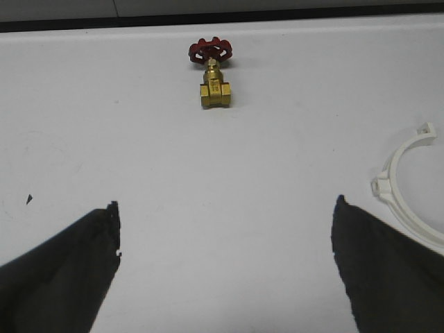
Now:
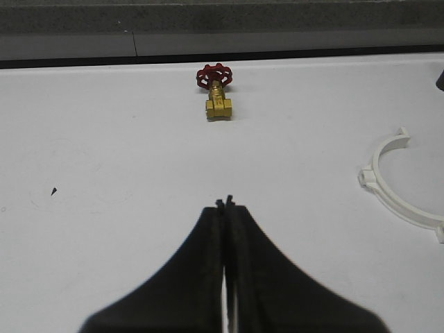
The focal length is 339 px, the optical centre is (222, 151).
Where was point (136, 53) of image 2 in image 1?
[117, 13]
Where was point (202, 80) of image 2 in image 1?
[197, 54]
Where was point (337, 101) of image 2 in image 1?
[355, 81]
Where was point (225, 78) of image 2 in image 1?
[224, 51]
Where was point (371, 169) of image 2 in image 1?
[387, 178]
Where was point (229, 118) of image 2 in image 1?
[228, 106]
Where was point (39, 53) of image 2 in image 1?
[2, 15]
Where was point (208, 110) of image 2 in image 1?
[203, 97]
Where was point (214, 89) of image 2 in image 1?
[210, 70]
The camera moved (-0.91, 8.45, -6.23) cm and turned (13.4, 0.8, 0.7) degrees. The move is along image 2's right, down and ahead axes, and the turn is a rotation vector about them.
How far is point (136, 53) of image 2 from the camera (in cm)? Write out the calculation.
Same point in image 1: (117, 13)
Lens distortion: small
With the camera's turn undone = (117, 13) rotated by (-13.4, -0.8, -0.7) degrees = (117, 100)
Disparity in y = 100 - 53 = 47 px
Pixels from centre = 100 - 151 = -51 px
Depth = (focal length * move down - pixels from centre * move ahead) / disparity = (339 * 8.45 - (-51) * (-6.23)) / 47 = (2864.55 - 317.73) / 47 = 2546.82 / 47 = 54.2 cm
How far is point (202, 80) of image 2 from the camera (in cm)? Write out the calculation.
Same point in image 1: (197, 54)
Lens distortion: small
With the camera's turn undone = (197, 54) rotated by (-13.4, -0.8, -0.7) degrees = (193, 136)
Disparity in y = 136 - 80 = 56 px
Pixels from centre = 136 - 151 = -15 px
Depth = (focal length * move down - pixels from centre * move ahead) / disparity = (339 * 8.45 - (-15) * (-6.23)) / 56 = (2864.55 - 93.45) / 56 = 2771.1 / 56 = 49.5 cm
